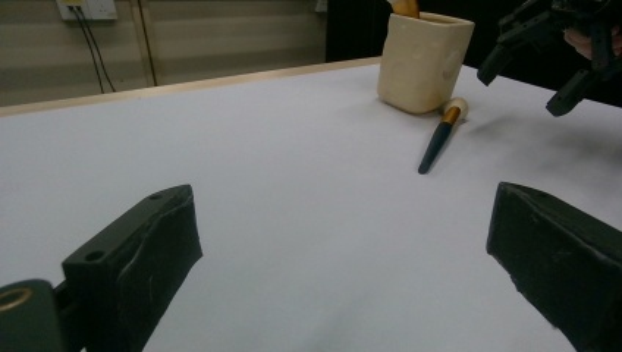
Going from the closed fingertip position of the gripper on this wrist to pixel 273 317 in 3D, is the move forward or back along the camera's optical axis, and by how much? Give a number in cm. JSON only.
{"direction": "forward", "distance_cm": 5.5}

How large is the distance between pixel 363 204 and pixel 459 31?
9.84 inches

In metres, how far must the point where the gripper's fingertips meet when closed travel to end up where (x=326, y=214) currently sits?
0.126

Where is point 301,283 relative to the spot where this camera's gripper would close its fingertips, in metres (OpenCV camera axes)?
(-0.015, 0.056, 0.073)

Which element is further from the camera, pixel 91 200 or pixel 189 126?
pixel 189 126

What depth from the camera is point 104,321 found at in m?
0.061

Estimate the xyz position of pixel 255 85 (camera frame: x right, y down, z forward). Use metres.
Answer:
(-0.078, -0.127, 0.447)

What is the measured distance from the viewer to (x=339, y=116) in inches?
15.15

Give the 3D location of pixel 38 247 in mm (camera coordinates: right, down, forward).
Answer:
(-166, 43, 193)

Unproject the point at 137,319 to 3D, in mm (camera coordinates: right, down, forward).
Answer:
(-37, 30, 66)

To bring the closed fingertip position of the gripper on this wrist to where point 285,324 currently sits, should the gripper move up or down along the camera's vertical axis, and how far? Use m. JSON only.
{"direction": "down", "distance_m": 0.070}

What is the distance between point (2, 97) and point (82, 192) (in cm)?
127.6

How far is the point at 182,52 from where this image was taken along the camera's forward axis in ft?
4.612

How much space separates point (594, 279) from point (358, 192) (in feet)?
0.667

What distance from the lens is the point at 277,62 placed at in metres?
1.705

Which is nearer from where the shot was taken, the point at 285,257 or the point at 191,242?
the point at 191,242

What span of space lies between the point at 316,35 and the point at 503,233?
1.859 m

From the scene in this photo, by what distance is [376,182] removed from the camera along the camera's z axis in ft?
0.912

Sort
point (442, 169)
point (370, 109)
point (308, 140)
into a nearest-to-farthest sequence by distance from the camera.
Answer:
point (442, 169), point (308, 140), point (370, 109)

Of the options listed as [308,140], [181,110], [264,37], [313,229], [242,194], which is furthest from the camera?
[264,37]

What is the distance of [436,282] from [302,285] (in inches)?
3.24

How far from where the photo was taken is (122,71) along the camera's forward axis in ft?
4.223

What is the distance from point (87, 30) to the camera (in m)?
1.147

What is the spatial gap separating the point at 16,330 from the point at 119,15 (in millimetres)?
1474

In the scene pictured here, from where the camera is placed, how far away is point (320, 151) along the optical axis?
314mm

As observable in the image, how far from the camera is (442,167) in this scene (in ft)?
1.007

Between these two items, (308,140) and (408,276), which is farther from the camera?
(308,140)
